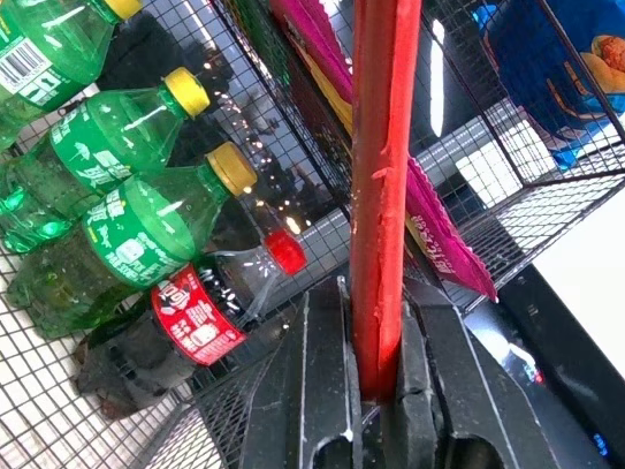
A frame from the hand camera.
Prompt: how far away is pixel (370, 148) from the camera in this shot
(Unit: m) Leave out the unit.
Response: 0.061

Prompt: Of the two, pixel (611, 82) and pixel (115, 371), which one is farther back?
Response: pixel (115, 371)

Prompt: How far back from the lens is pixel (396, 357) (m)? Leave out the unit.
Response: 0.072

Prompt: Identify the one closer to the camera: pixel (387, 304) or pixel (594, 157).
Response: pixel (387, 304)

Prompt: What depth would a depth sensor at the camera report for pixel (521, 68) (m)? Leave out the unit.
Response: 0.296

